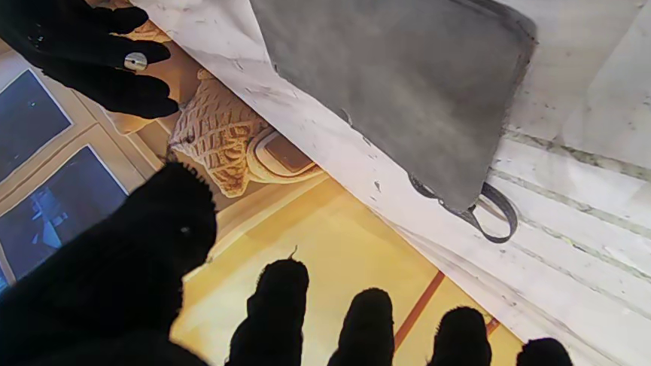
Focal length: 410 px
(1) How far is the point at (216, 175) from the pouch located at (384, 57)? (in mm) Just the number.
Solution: 440
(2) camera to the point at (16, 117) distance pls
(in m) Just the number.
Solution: 0.792
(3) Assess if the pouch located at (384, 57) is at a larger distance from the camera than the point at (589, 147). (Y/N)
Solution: Y.
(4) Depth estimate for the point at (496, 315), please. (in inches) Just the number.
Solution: 19.7
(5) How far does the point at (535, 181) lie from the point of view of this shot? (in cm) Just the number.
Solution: 26.2
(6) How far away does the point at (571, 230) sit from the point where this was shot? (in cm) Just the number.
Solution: 26.7
